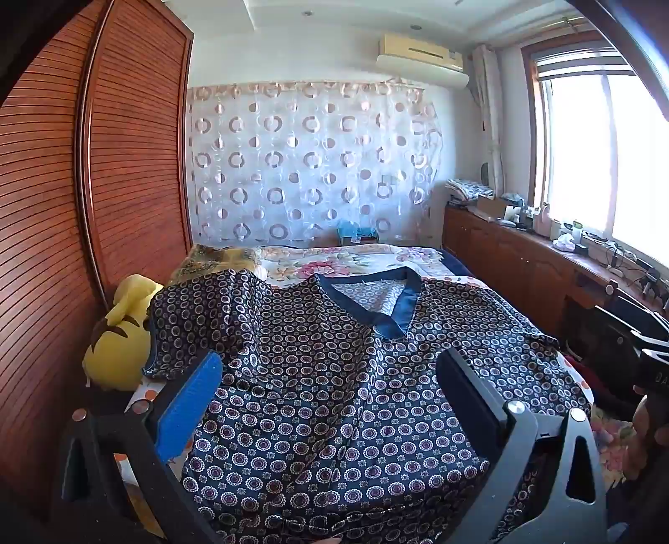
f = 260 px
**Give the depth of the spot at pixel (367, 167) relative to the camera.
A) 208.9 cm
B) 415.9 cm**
A

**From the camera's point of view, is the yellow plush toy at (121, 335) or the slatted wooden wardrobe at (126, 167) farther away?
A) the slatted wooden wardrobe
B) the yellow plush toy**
A

